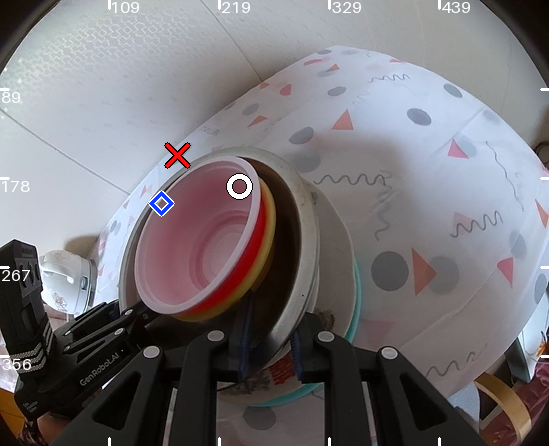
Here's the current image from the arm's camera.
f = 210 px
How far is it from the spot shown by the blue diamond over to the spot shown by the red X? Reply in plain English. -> Roughly 9.5 in in a straight line.
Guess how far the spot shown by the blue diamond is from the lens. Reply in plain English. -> That's 6.3 in.
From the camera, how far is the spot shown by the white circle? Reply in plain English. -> Looks like 5.8 in.
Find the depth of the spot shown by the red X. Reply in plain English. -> 13.6 in from the camera.
